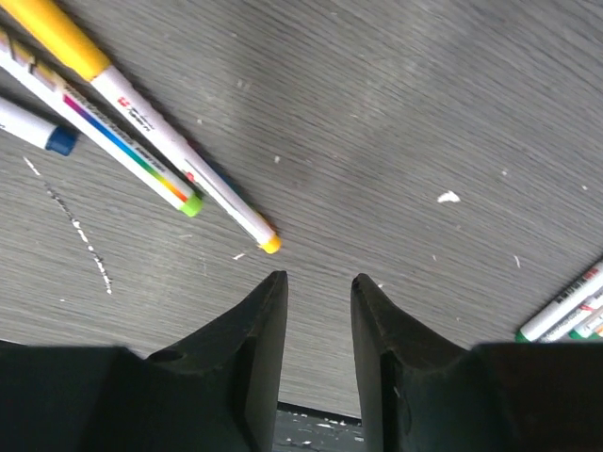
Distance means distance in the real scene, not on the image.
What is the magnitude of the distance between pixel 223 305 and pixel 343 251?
0.07 metres

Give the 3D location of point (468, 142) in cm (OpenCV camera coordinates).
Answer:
(7.3, -3.6, 17.3)

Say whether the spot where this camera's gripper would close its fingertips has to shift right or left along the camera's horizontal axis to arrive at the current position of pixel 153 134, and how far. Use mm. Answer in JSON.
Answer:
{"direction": "left", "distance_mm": 61}

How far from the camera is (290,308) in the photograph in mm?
231

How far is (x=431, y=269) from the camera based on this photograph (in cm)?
21.8

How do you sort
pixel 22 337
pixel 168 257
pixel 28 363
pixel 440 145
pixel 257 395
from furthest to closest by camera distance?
pixel 22 337, pixel 168 257, pixel 440 145, pixel 257 395, pixel 28 363

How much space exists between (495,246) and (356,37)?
0.429ft

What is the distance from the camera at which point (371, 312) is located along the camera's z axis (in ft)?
0.32

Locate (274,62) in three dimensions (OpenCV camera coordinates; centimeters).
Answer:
(-1.0, -6.0, 15.1)

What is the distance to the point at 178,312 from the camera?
22.9cm

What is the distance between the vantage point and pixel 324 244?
0.669 ft

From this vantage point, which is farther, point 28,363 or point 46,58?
point 46,58

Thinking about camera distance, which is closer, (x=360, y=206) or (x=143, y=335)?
(x=360, y=206)

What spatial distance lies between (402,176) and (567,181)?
0.08 meters

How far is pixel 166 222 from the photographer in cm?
19.3

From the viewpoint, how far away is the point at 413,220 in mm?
197

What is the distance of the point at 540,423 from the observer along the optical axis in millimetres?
29

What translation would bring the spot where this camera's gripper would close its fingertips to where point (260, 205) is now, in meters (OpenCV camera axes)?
(-0.024, -0.029, 0.040)

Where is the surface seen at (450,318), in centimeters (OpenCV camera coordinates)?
(9.2, 5.7, 24.4)

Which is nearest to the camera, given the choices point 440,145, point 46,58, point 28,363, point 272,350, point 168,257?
point 28,363

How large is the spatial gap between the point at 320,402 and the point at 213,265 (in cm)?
15.0

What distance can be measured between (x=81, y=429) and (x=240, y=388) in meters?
0.04

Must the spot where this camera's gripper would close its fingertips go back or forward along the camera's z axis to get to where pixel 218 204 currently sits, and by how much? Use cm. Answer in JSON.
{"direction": "forward", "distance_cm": 2.8}

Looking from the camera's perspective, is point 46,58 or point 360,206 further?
point 360,206

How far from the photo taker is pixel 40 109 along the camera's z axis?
0.16m

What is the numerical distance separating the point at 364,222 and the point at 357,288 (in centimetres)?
8.0

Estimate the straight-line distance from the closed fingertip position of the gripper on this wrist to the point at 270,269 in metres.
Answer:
0.07
